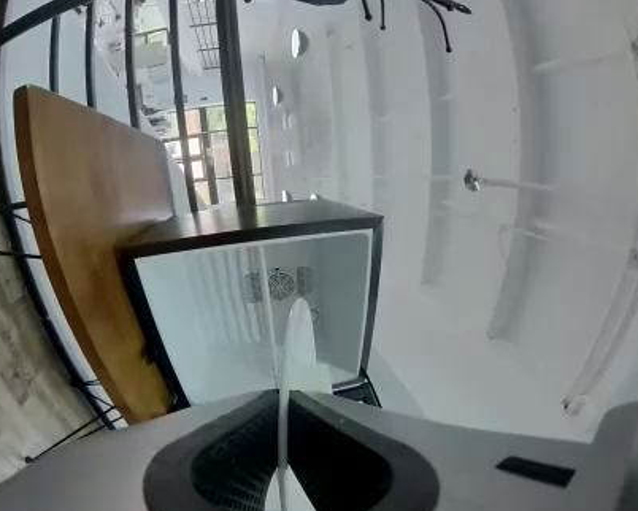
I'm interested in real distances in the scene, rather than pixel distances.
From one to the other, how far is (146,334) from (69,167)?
379mm

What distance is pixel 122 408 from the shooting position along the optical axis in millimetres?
308

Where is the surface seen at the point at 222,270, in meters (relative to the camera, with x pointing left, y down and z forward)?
(0.276, 0.041, 0.653)

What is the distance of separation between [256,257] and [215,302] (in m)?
0.19

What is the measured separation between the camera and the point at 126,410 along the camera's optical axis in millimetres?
311

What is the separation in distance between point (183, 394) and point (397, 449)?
642mm

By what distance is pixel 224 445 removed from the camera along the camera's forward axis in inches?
2.32

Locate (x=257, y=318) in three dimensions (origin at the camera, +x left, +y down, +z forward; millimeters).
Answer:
(195, 203, 738)

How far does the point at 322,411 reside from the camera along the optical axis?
0.08 m

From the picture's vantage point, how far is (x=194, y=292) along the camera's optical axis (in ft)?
2.11

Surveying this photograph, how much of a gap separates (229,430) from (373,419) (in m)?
0.05

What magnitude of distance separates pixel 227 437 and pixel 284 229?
16.05 inches

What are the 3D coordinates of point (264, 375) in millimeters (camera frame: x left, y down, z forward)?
(149, 340, 614)

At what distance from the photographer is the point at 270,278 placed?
0.71m

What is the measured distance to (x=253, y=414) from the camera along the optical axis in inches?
2.90

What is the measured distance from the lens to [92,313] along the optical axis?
28.1 centimetres

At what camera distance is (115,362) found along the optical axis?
30.8 cm
